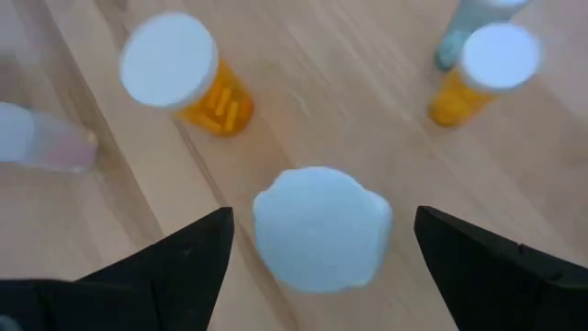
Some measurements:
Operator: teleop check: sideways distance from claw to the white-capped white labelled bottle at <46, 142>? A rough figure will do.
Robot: Left by 6 inches.
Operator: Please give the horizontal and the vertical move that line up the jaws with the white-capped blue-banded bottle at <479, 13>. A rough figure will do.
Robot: Right by 3 inches and up by 3 inches.
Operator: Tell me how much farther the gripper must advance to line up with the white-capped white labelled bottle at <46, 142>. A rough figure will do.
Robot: 3 inches.
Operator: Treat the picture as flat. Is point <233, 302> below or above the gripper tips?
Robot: Below.
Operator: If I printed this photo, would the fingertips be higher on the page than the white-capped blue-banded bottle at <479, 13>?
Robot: No.
